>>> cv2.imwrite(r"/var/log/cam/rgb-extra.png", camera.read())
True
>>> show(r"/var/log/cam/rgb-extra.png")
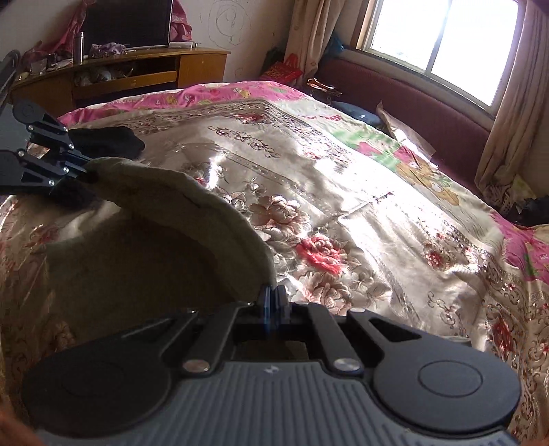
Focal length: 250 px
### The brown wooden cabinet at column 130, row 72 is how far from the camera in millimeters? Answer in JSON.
{"result_mm": 1094}

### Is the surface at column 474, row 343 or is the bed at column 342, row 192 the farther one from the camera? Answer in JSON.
{"result": "bed at column 342, row 192"}

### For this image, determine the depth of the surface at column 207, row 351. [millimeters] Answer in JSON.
{"result_mm": 61}

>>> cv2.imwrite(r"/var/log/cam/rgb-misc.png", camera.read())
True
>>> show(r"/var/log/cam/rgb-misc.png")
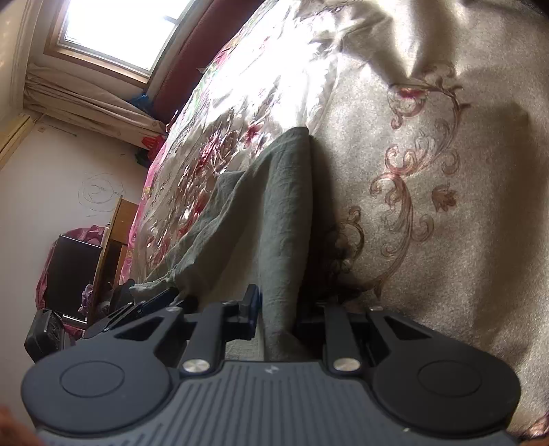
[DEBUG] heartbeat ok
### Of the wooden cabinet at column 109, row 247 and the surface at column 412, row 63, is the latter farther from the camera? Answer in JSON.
{"result": false}

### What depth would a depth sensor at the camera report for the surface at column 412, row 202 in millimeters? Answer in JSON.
{"result_mm": 106}

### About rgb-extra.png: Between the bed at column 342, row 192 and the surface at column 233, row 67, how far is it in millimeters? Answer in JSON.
{"result_mm": 2115}

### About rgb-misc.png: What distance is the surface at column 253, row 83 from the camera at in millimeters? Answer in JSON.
{"result_mm": 397}

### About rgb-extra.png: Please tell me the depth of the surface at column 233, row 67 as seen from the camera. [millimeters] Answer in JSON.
{"result_mm": 2038}

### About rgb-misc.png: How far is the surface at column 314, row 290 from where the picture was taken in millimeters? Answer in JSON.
{"result_mm": 135}

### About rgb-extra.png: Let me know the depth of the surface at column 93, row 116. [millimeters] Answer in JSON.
{"result_mm": 657}

